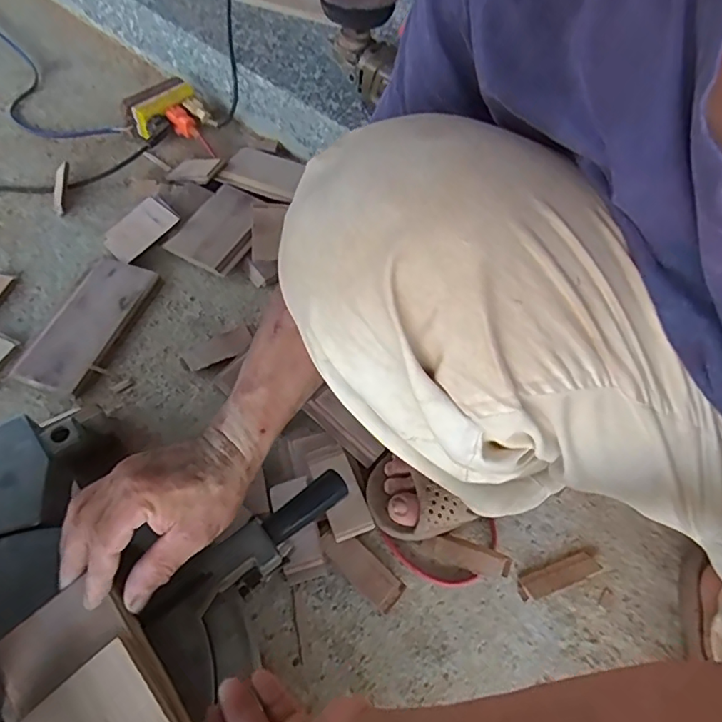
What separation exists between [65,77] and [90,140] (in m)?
0.214

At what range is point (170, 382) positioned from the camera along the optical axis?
643 mm

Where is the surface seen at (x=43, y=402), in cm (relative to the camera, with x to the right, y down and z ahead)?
(-36.4, 4.7, 61.8)

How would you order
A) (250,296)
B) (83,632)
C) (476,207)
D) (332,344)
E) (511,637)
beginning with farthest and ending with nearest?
1. (250,296)
2. (511,637)
3. (83,632)
4. (332,344)
5. (476,207)

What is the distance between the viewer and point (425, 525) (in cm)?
53.9

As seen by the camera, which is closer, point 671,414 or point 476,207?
point 476,207

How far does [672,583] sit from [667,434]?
339 millimetres

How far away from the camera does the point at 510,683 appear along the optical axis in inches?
19.57

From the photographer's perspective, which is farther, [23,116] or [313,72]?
[23,116]

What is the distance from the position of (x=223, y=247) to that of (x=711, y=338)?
0.607m

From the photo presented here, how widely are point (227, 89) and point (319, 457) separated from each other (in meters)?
0.668

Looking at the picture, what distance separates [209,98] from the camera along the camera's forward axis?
953 millimetres

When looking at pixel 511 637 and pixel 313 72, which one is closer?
pixel 511 637

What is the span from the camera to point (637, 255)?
257 millimetres

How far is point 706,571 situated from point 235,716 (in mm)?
449

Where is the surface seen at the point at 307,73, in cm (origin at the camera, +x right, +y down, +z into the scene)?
(-8.1, -43.0, 80.5)

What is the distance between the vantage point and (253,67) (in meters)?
0.799

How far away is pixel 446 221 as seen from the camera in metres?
0.208

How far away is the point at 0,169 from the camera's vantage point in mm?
835

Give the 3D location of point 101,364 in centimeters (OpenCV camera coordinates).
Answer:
(-31.1, 0.5, 64.4)

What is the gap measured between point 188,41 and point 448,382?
885 mm

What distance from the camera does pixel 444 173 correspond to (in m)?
0.211

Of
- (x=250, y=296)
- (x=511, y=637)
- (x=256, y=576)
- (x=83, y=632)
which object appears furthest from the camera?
(x=250, y=296)
